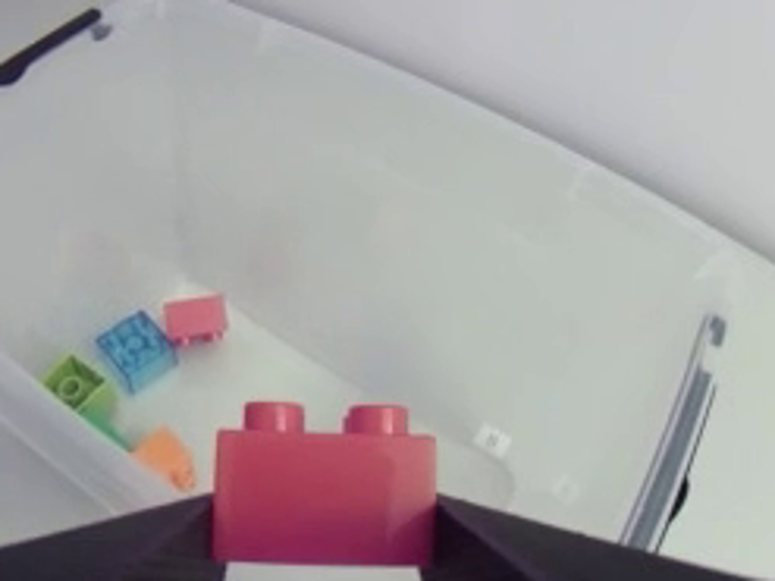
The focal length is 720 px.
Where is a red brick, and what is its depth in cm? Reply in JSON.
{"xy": [327, 478], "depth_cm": 9.5}
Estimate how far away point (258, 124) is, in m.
0.313
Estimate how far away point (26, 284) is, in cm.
31.1
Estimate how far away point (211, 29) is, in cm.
29.4
